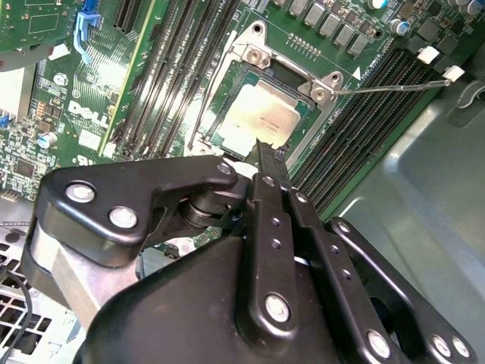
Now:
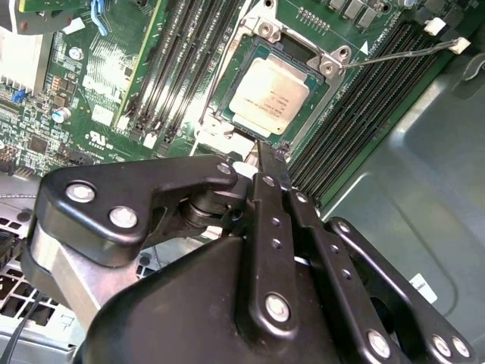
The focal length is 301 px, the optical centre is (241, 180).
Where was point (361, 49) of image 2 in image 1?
[353, 75]
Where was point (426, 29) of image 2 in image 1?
[419, 57]
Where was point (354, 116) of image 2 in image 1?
[347, 141]
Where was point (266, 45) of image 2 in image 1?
[255, 71]
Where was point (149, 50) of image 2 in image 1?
[134, 78]
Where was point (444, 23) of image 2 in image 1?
[437, 52]
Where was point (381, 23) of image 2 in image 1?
[373, 49]
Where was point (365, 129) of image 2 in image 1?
[359, 153]
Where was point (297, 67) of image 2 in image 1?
[287, 93]
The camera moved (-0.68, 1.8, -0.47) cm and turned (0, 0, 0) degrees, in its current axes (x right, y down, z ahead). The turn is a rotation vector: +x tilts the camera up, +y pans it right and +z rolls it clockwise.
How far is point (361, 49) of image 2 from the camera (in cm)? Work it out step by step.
In image 1: (353, 75)
Lens distortion: small
Corrected for the turn = (353, 75) rotated by (0, 0, 0) degrees = (353, 75)
Shift in y = 75 − 49 = 26 px
Pixels from centre = 75 − 180 = -105 px
Depth = (focal length × move down − pixels from centre × move ahead) ÷ shift = (301 × 1.8 − (-105) × (-0.47)) ÷ 26 = (541.8 − 49.35) ÷ 26 = 492.45 ÷ 26 = 18.9 cm
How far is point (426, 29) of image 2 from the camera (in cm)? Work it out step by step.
In image 1: (419, 57)
Lens distortion: small
Corrected for the turn = (419, 57) rotated by (0, 0, 0) degrees = (419, 57)
Shift in y = 57 − 29 = 28 px
Pixels from centre = 57 − 180 = -123 px
Depth = (focal length × move down − pixels from centre × move ahead) ÷ shift = (301 × 1.8 − (-123) × (-0.47)) ÷ 28 = (541.8 − 57.81) ÷ 28 = 483.99 ÷ 28 = 17.3 cm
